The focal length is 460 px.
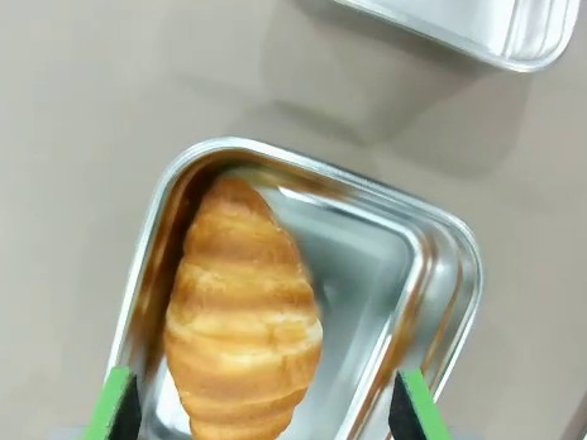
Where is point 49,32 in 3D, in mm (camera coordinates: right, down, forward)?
(-127, -100, 204)

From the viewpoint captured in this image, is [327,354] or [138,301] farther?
[327,354]

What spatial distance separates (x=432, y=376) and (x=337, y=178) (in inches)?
3.47

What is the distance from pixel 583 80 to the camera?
0.201 meters

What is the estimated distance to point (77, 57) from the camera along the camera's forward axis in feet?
0.677

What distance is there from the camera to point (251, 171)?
20.3 cm

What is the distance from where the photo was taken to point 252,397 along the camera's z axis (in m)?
0.181

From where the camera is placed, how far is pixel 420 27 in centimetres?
14.9

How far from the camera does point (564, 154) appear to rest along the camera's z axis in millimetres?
207

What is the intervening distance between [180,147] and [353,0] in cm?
10.8

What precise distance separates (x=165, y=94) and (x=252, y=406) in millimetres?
149

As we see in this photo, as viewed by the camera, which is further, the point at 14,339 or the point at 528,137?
the point at 14,339

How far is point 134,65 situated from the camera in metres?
0.207

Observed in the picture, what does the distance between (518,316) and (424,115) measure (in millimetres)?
116

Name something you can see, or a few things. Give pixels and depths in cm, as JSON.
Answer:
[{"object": "tabletop", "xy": [33, 109], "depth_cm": 21.1}]

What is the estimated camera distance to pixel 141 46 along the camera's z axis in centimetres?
20.5

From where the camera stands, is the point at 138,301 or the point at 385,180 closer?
the point at 138,301

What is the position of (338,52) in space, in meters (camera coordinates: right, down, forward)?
(0.021, -0.078, 0.204)
